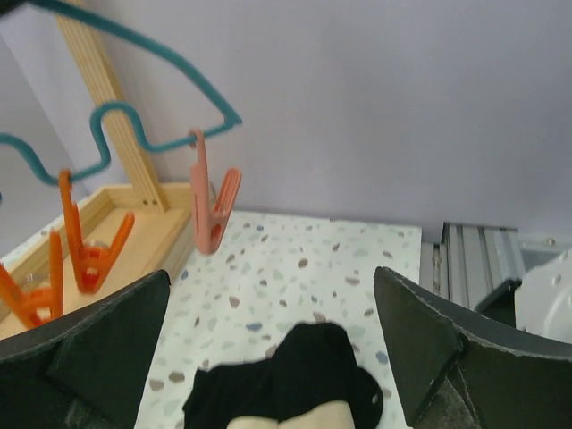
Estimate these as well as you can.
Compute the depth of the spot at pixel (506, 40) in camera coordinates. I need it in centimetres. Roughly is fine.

It's roughly 38 centimetres from the lens.

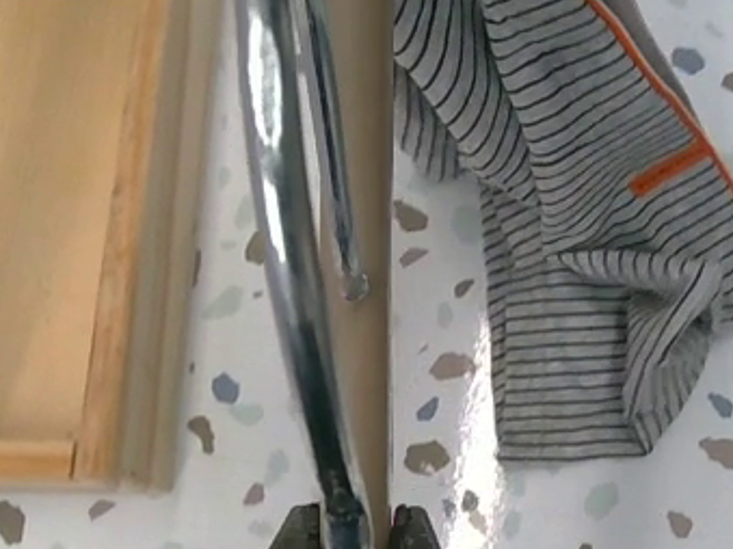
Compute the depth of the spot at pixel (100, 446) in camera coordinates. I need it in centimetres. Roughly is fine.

It's roughly 34 centimetres from the lens.

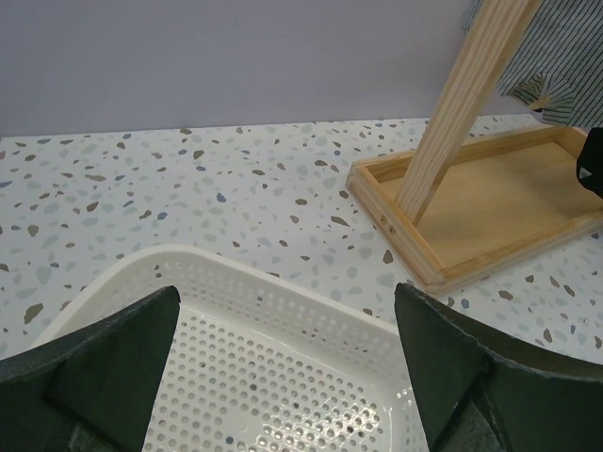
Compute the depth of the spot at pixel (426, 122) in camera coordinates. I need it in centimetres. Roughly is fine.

It's roughly 80 centimetres from the lens.

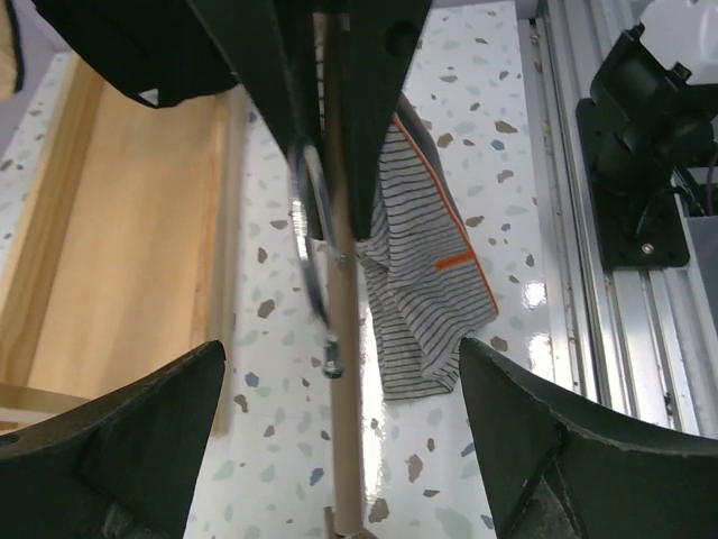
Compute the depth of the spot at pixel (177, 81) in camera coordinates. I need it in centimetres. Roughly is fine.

It's roughly 46 centimetres from the lens.

